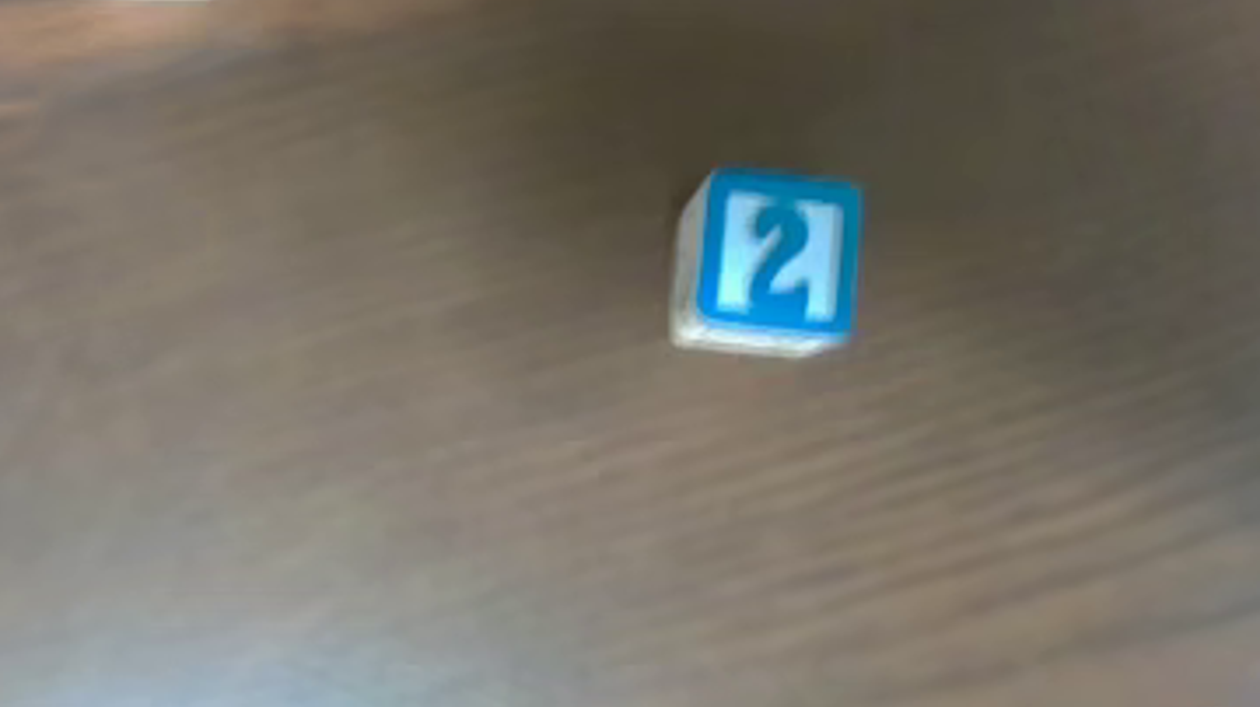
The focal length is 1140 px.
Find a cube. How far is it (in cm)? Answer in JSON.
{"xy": [775, 225], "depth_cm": 21.2}
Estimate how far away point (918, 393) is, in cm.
24.3
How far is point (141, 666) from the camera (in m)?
0.227
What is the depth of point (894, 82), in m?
0.247
